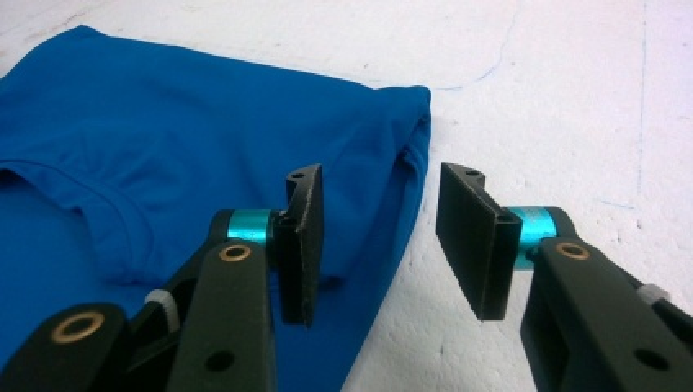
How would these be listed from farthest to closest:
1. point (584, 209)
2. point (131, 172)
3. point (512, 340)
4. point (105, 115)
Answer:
point (105, 115)
point (131, 172)
point (584, 209)
point (512, 340)

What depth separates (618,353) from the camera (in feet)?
0.158

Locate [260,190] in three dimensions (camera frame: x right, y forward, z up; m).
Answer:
(-0.039, 0.165, 0.002)

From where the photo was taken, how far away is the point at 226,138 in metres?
0.194

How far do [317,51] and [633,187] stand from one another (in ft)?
0.641

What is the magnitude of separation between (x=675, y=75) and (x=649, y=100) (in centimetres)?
2.5

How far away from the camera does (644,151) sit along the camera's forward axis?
0.505 feet

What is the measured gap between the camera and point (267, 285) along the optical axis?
61mm

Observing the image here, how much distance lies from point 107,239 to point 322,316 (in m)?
0.097

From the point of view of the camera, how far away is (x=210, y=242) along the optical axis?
7.8 cm

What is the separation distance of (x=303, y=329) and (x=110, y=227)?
9.7 centimetres

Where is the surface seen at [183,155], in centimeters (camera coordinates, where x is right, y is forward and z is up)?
(-8.5, 18.6, 2.1)

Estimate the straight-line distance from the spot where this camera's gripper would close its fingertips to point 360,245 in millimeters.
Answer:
24

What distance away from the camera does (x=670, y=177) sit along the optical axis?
14.4 centimetres

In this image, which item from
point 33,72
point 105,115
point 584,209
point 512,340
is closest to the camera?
point 512,340

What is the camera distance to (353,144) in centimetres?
17.2

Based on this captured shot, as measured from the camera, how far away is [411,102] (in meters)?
0.182

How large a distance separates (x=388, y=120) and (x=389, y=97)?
0.022m

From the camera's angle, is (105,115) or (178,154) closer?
(178,154)

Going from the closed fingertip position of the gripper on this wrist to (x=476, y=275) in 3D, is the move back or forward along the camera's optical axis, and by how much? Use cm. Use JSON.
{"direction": "back", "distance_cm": 2.7}

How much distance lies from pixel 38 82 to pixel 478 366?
0.308 metres

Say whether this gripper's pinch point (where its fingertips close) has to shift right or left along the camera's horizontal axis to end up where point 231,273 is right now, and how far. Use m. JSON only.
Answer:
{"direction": "left", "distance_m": 0.029}

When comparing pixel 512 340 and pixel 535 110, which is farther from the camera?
pixel 535 110

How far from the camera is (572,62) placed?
0.649ft

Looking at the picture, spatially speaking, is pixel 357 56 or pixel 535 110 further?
pixel 357 56

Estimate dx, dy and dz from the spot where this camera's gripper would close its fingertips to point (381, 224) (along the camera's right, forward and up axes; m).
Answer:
(0.006, 0.031, -0.005)

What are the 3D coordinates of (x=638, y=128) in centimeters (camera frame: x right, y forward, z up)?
(13.5, 16.2, 3.1)
